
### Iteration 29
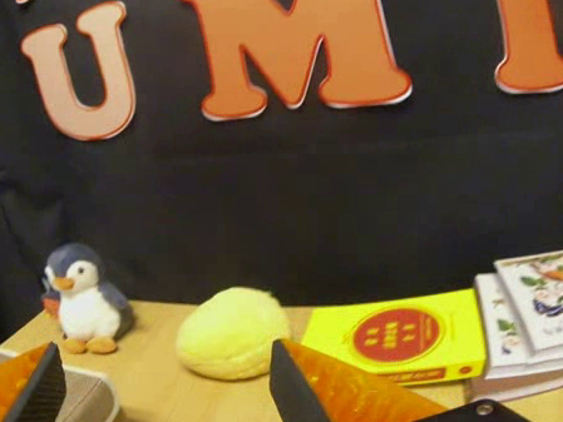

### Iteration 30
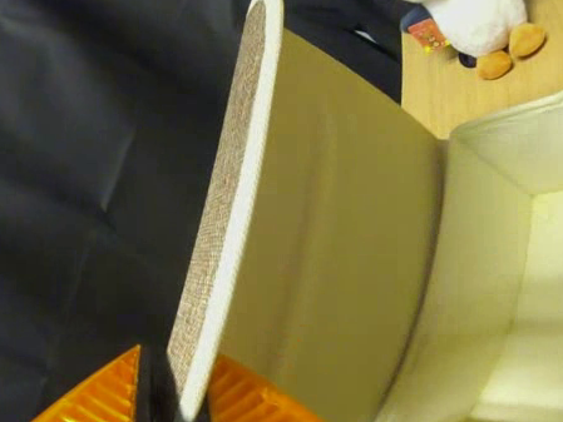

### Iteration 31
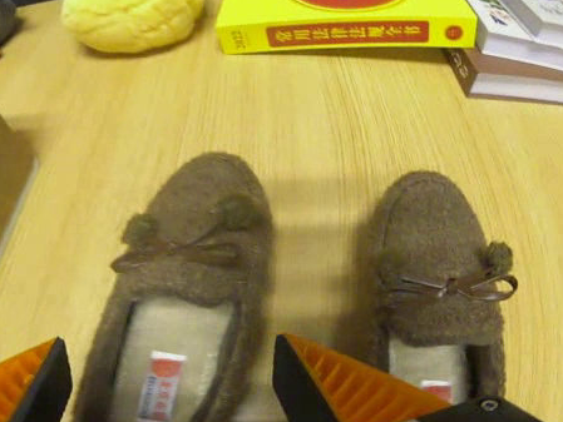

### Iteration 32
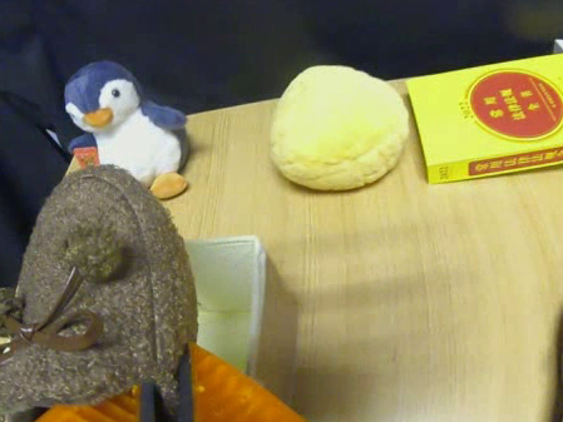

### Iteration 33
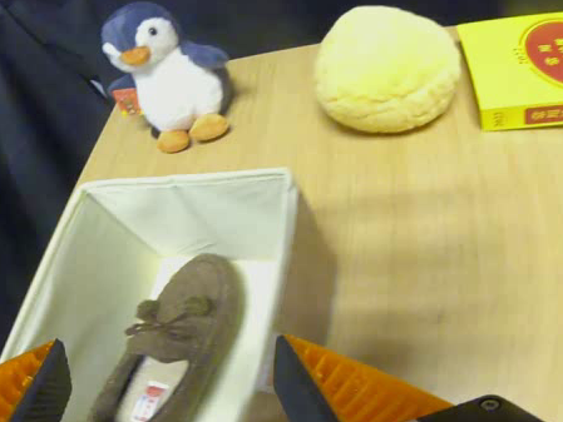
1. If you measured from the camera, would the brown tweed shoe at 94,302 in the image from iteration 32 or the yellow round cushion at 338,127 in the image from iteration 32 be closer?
The brown tweed shoe
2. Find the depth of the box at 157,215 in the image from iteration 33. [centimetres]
Around 32.6 centimetres
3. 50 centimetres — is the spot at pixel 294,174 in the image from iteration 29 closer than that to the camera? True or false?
False
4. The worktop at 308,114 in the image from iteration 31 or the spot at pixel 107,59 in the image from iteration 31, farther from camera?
The spot at pixel 107,59 in the image from iteration 31
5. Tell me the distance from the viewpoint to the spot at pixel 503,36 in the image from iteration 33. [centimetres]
Around 41.1 centimetres
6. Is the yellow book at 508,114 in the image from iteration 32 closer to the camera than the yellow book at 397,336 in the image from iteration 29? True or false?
True
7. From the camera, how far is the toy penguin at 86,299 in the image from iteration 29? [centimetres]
Around 61.5 centimetres
